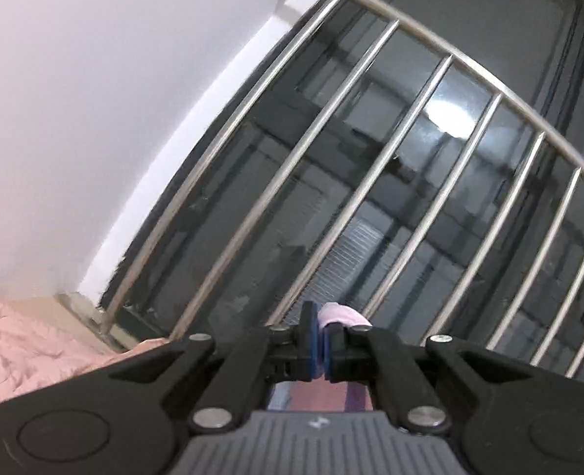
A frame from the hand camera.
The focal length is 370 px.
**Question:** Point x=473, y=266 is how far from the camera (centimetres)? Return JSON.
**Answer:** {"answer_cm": 63.1}

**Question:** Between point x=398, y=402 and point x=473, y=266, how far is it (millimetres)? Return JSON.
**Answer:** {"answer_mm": 651}

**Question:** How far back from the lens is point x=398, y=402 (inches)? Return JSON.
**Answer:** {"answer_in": 2.6}

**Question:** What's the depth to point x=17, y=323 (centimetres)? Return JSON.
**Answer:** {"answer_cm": 42.1}

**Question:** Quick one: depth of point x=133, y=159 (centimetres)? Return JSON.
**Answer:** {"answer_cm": 66.3}

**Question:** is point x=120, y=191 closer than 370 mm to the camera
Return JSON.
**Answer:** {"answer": false}

